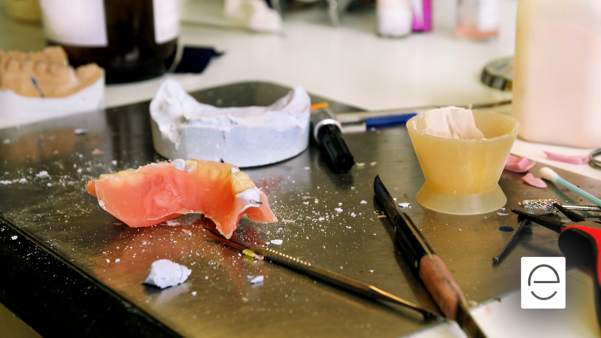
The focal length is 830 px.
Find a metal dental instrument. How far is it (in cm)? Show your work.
Location: (329, 275)
Endpoints: (204, 227), (440, 319)
Apparent span = √((440 − 204)² + (319 − 227)²) = 253 px
Real span ≈ 8.4 cm
Distance = focal length × real span / apparent span = 830 × 8.4 / 253 = 27.6 cm
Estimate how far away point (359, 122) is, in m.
0.426
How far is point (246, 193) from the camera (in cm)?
30.2
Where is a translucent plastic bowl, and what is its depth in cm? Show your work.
Location: (464, 165)
Endpoints: (419, 202), (516, 121)
Apparent span = √((516 − 419)² + (202 − 121)²) = 126 px
Real span ≈ 4.9 cm
Distance = focal length × real span / apparent span = 830 × 4.9 / 126 = 32.3 cm
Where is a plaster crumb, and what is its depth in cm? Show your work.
Location: (167, 273)
Endpoints: (148, 275), (208, 277)
Apparent span = √((208 − 148)² + (277 − 275)²) = 60 px
Real span ≈ 2.0 cm
Distance = focal length × real span / apparent span = 830 × 2.0 / 60 = 27.7 cm
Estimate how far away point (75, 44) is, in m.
0.496
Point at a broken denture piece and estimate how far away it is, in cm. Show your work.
Location: (182, 193)
Endpoints: (87, 188), (265, 197)
Apparent span = √((265 − 87)² + (197 − 188)²) = 178 px
Real span ≈ 6.8 cm
Distance = focal length × real span / apparent span = 830 × 6.8 / 178 = 31.7 cm
